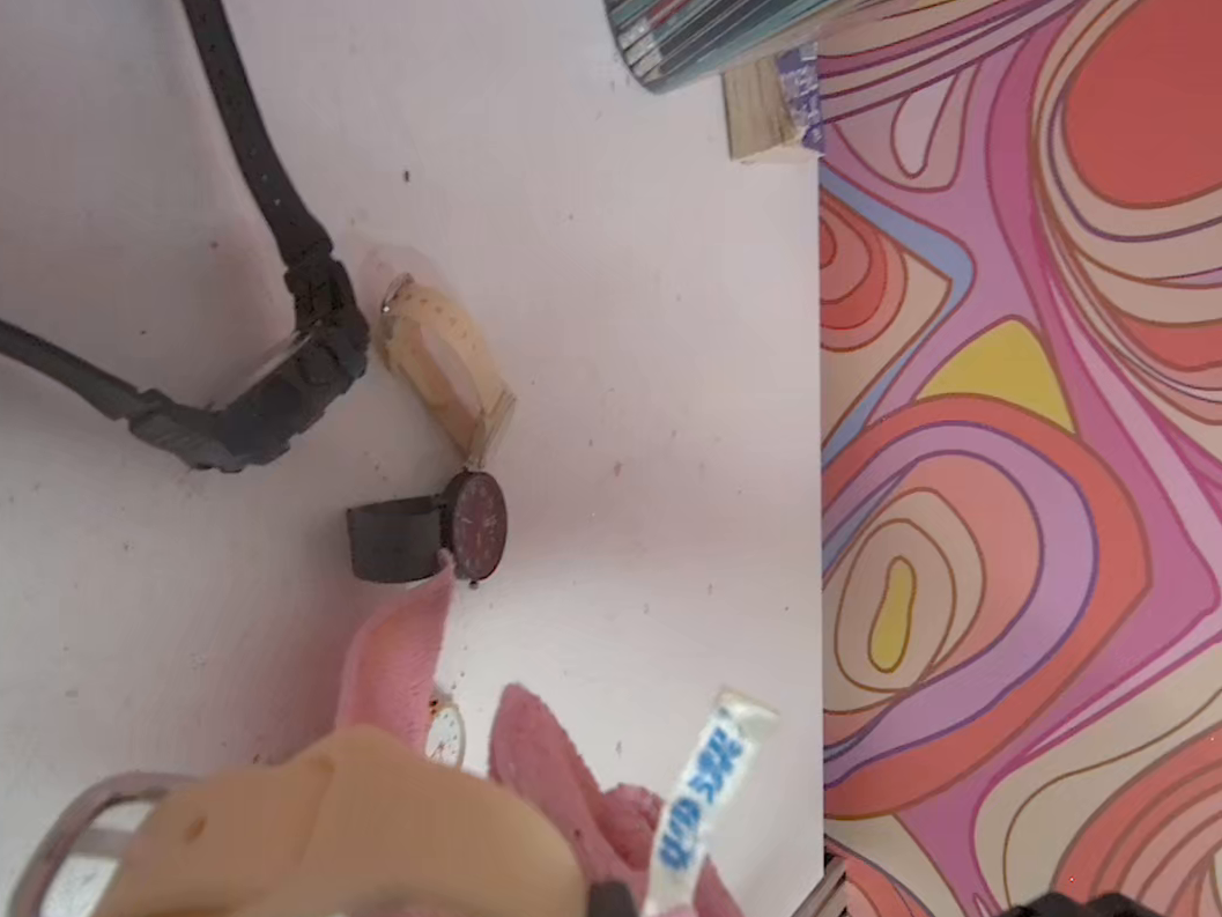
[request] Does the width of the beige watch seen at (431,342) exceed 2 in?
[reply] no
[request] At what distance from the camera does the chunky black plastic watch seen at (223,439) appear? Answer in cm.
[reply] Estimated at 19.5 cm.
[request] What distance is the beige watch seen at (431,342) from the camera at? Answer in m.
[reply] Somewhere near 0.281 m.
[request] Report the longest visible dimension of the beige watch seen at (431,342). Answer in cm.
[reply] Approximately 6.4 cm.
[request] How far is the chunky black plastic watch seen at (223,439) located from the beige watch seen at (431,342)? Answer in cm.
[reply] My estimate is 10.2 cm.
